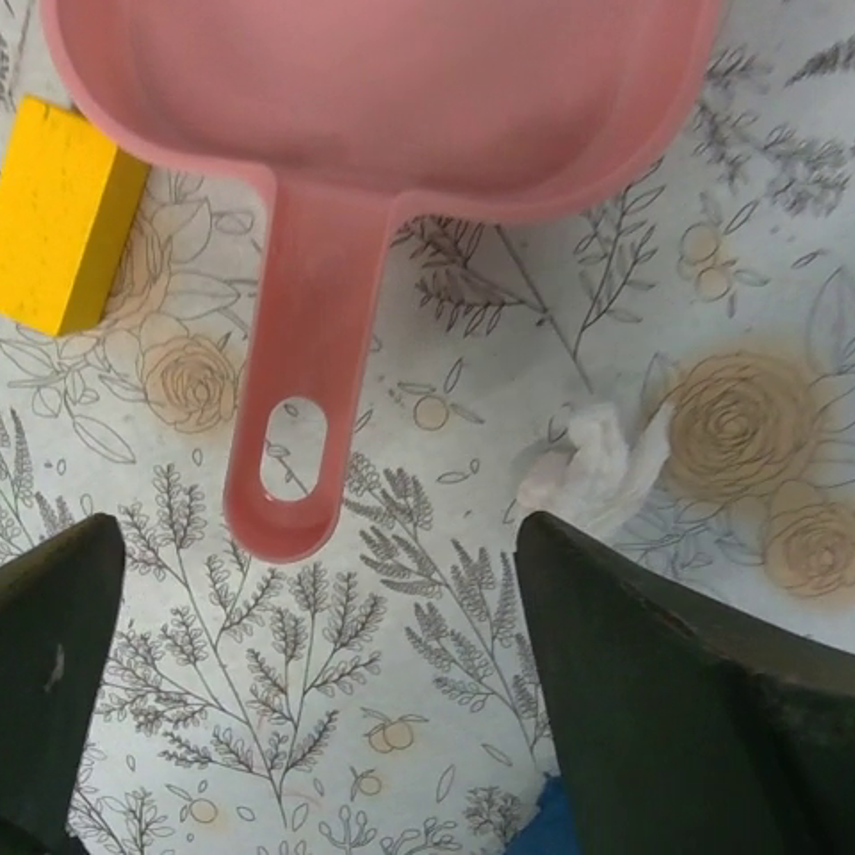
### If the yellow brick at <72, 179> were shoved straight away from the pink dustpan, which way would it slide in the camera's view, right or left?
left

### When swapping the yellow brick at <72, 179> and the pink dustpan, which object travels toward the left of the frame: the yellow brick at <72, 179> or the pink dustpan?
the pink dustpan

